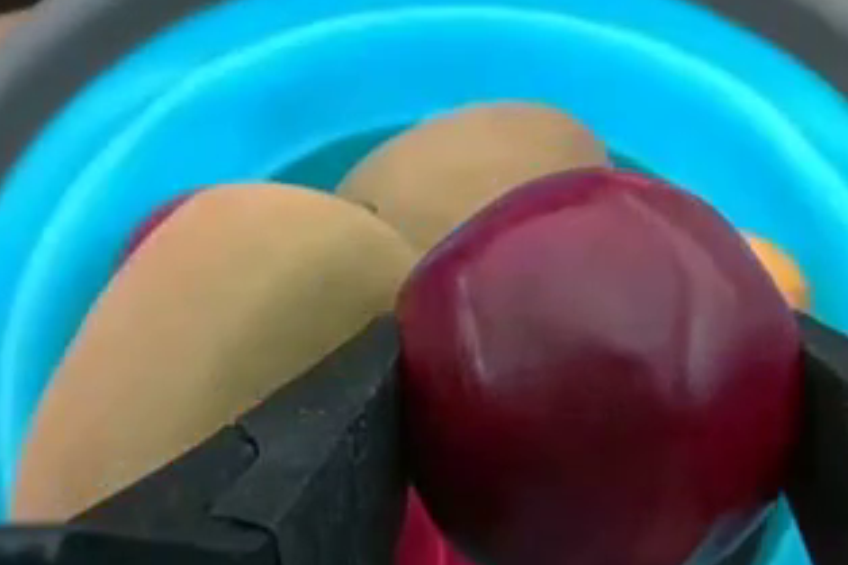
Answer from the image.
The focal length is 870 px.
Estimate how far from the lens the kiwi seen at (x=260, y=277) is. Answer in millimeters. Approximately 115 mm.
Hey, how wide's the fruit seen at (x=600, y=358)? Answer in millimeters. About 43 mm.
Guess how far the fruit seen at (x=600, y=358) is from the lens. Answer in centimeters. Somewhere near 8.4 cm.
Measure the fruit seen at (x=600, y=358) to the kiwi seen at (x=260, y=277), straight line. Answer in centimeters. Estimated: 5.2 cm.
